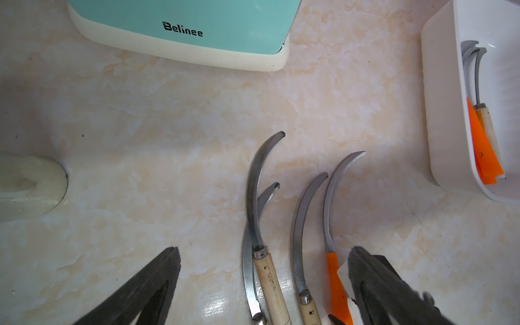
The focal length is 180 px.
Question: What's the planar correction from the current tool axis to the orange-handled sickle at column 340, row 301? Reply in plain English.
Answer: The alignment correction needed for the orange-handled sickle at column 340, row 301 in the tool frame is 10.6 centimeters right and 18.9 centimeters down.

Question: how far is the orange-handled sickle at column 340, row 301 in front of gripper along the direction its pointing
Reply in plain English.
Answer: Counting only the direction the gripper points, the orange-handled sickle at column 340, row 301 is ahead of the jaw tips by 7.3 centimeters.

